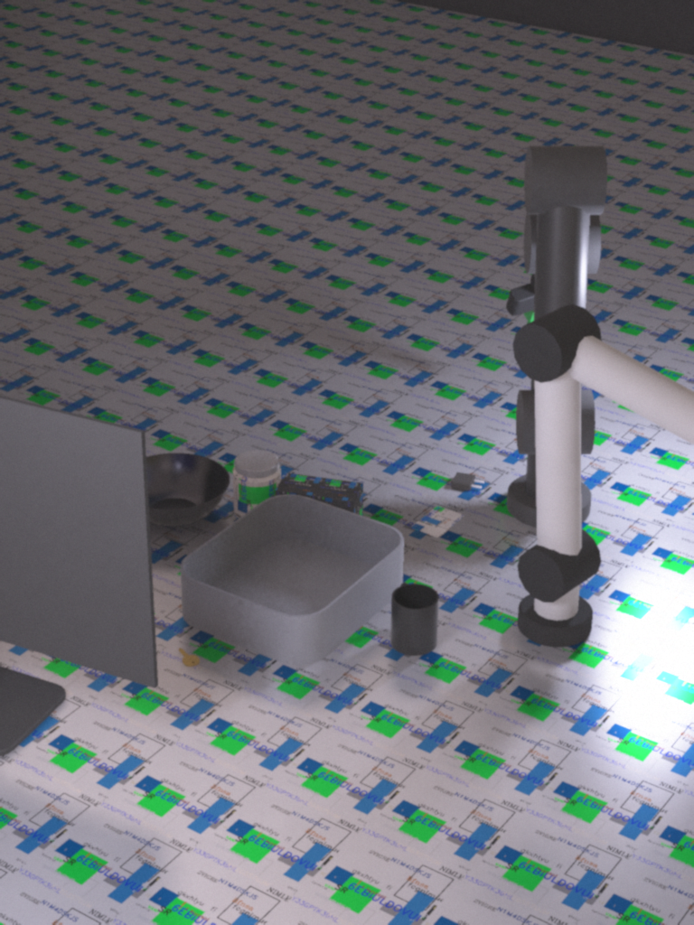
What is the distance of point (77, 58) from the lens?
17.190ft

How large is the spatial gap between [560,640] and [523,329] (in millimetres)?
487

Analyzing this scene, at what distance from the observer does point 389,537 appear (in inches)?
108.64

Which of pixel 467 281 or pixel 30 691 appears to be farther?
pixel 467 281

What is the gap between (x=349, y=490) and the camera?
9.430 feet

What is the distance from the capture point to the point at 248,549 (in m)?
2.81

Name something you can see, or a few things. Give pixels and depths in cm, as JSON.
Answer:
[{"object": "plug", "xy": [464, 481], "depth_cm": 301.9}, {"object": "bin", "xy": [292, 578], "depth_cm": 276.8}]

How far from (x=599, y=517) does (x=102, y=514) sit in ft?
3.41

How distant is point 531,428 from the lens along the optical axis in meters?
2.84

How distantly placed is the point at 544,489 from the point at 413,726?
38.8 centimetres

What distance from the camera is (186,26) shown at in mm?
5552

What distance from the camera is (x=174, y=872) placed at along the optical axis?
7.178ft

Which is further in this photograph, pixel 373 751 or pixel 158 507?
pixel 158 507

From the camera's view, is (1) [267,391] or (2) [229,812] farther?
(1) [267,391]

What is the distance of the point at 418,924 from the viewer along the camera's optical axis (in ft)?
6.93

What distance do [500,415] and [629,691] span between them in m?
0.86

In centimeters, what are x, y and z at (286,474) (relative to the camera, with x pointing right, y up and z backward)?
(-9.9, -2.0, -291.7)

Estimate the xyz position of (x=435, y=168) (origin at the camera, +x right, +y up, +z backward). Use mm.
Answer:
(221, 738, -4430)
